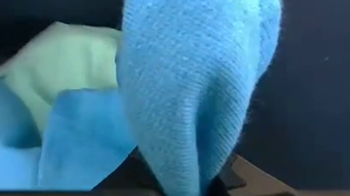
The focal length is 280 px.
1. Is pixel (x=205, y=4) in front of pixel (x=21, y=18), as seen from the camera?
yep
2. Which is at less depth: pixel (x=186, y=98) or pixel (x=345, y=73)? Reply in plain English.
Pixel (x=186, y=98), it seems.
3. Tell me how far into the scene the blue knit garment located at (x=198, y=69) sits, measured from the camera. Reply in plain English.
Roughly 61 millimeters from the viewpoint.
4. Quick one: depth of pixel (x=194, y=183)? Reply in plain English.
67 millimeters or so.
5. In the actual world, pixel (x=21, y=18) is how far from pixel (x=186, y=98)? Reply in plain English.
Around 211 millimeters, point to point.
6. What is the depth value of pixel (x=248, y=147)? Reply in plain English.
I'd estimate 198 millimeters.
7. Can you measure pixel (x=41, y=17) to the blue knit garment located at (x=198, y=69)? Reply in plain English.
The distance is about 210 millimeters.
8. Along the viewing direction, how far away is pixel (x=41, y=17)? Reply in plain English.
223 millimeters from the camera.
